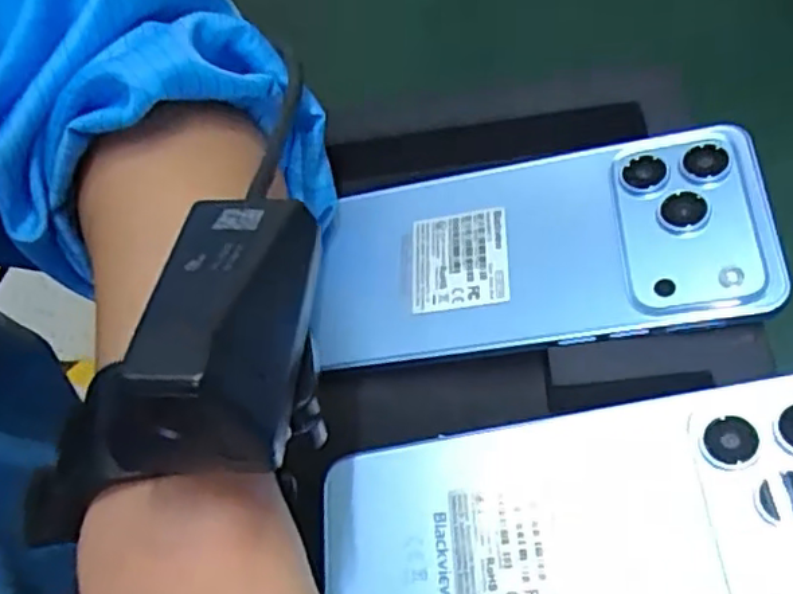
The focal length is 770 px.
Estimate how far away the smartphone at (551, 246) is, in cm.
27.4
